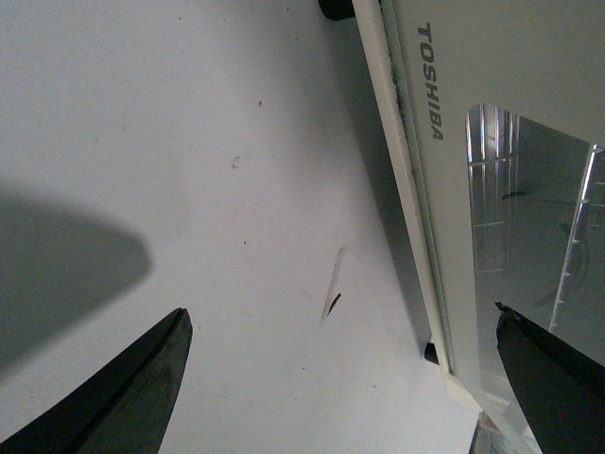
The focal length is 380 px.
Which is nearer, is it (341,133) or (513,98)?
(513,98)

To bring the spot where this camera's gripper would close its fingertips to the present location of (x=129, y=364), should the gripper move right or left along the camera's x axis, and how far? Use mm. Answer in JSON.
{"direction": "left", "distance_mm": 44}

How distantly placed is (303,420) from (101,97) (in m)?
0.165

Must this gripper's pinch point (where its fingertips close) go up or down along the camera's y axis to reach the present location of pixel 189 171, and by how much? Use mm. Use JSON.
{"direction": "up", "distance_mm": 39}

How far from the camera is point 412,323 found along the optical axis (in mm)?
298

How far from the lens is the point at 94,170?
0.290 feet

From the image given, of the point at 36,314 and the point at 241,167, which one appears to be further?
the point at 241,167

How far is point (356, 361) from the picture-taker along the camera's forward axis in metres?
0.224

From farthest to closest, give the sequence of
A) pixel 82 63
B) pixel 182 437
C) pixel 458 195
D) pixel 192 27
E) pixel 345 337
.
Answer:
pixel 345 337
pixel 458 195
pixel 182 437
pixel 192 27
pixel 82 63

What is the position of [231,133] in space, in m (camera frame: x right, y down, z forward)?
(-0.023, -0.031, 0.120)

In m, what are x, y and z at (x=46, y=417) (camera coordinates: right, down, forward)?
(-0.044, 0.032, 0.064)

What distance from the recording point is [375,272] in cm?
22.5

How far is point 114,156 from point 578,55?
0.112 metres

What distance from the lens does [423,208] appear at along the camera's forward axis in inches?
6.77

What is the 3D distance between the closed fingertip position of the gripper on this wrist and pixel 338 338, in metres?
0.105

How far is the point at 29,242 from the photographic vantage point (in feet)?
0.264

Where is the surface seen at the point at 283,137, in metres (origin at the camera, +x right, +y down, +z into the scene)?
(-0.007, -0.035, 0.140)

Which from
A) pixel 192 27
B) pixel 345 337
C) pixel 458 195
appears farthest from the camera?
pixel 345 337

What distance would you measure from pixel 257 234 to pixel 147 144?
0.169 ft

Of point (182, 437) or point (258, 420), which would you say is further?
point (258, 420)

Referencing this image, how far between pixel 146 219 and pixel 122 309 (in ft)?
0.081

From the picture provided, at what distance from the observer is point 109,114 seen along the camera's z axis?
8.9 centimetres

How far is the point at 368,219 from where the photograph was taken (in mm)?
206

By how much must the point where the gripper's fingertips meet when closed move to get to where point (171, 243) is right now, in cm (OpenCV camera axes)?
(-4.7, -1.8, 0.7)

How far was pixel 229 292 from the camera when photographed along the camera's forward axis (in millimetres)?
130

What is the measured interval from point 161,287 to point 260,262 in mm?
41

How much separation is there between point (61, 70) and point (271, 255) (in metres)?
0.088
